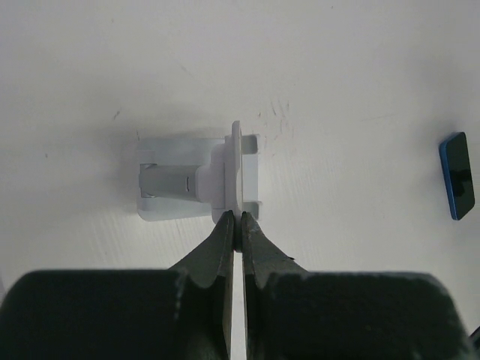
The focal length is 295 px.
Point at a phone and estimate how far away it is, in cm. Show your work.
Pixel: (456, 185)
Edge pixels: (451, 135), (462, 217)
Size in pixels = sqrt((462 - 451)**2 + (217 - 135)**2) = 83 px
Physical size ~ 14.9 cm
Depth = focal length * physical size / size in pixels = 295 * 14.9 / 83 = 53.0 cm
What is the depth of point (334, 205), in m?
0.368
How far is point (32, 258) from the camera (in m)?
0.219
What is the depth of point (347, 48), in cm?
37.0
